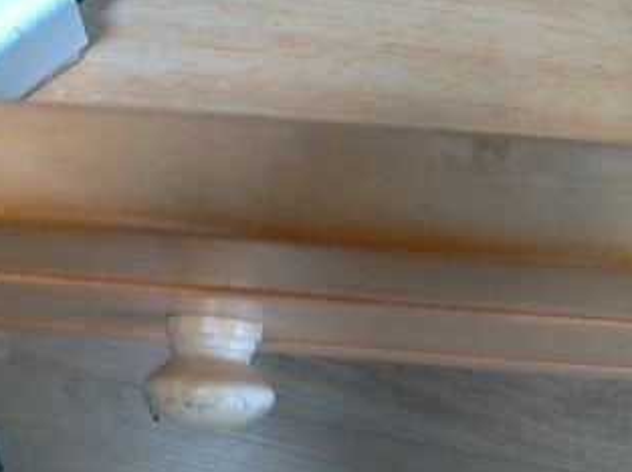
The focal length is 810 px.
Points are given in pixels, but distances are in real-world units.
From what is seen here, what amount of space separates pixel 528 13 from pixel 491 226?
0.441 ft

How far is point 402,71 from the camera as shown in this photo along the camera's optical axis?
200mm

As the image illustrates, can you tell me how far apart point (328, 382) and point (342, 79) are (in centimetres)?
30.7

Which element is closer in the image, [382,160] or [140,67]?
[382,160]

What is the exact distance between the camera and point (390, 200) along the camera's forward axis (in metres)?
0.088

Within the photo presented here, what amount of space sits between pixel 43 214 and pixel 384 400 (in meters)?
0.410

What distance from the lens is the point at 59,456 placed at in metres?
0.462

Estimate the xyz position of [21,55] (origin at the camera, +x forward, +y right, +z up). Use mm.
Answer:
(173, -65, 40)

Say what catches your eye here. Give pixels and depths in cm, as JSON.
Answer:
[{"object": "round knob", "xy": [211, 374], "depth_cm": 14.2}]

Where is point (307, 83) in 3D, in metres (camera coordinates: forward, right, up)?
(0.198, -0.002, 0.037)

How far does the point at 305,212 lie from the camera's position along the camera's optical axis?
0.285 ft

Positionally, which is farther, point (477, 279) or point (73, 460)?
point (73, 460)

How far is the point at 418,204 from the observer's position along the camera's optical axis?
88 mm

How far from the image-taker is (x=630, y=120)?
20.0 cm

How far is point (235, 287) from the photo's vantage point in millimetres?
119

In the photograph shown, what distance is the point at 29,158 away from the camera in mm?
86

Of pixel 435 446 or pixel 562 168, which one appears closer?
pixel 562 168
